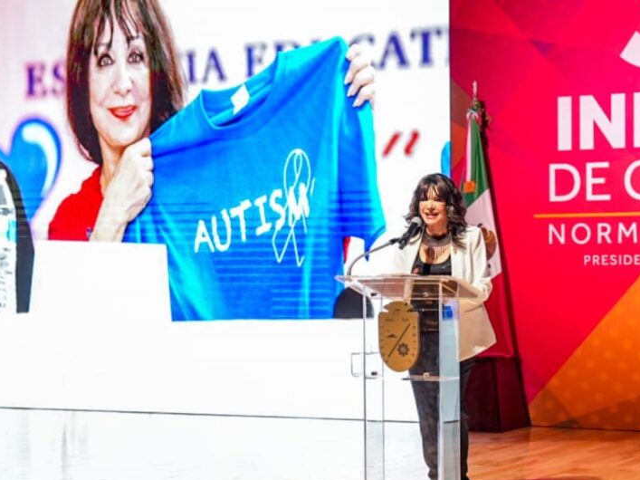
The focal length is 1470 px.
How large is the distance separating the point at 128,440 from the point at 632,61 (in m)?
3.60

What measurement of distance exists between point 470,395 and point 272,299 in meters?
1.50

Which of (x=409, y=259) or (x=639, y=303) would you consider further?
(x=639, y=303)

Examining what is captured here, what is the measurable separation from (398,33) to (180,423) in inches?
108

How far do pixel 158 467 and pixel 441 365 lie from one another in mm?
2298

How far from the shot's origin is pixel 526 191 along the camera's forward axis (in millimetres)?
8837

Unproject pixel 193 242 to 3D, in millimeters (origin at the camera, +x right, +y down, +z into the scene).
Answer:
(-818, 15, 9544)

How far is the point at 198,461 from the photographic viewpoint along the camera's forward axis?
7397mm

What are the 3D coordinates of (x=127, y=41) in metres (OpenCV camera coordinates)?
(-1.26, -1.30, 9.70)

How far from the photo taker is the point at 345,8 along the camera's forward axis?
30.0ft

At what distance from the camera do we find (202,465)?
7232 mm

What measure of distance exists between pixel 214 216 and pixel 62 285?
122 cm

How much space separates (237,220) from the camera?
9.45 m

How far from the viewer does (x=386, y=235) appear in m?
9.02

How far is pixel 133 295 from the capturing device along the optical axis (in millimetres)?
9706

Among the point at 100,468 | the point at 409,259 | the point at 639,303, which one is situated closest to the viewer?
the point at 409,259

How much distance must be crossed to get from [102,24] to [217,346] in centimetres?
225

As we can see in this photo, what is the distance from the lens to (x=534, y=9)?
875 centimetres

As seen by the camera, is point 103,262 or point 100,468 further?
point 103,262

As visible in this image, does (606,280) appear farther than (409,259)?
Yes

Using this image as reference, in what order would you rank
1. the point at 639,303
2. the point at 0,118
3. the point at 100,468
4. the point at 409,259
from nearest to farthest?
1. the point at 409,259
2. the point at 100,468
3. the point at 639,303
4. the point at 0,118

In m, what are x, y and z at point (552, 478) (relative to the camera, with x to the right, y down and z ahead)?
(1.07, 1.10, 6.78)

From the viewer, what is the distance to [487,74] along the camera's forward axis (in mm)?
8895
